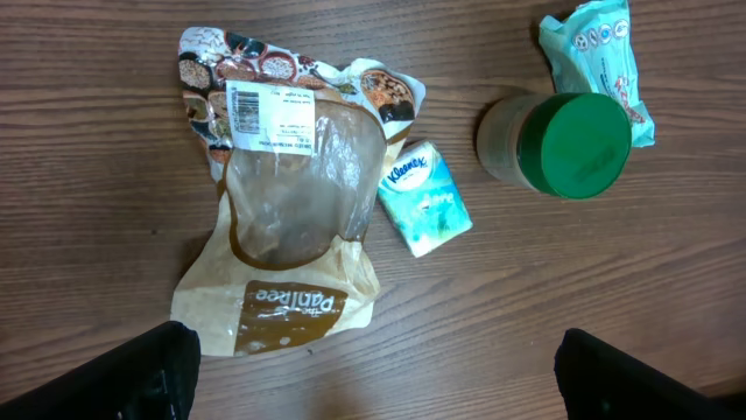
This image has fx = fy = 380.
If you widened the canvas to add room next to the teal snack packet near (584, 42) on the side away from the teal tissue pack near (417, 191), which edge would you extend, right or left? right
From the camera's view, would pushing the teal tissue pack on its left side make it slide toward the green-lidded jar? yes
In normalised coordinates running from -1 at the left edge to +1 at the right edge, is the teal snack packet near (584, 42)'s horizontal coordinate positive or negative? positive
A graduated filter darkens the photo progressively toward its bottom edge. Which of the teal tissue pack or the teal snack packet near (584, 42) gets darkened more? the teal tissue pack
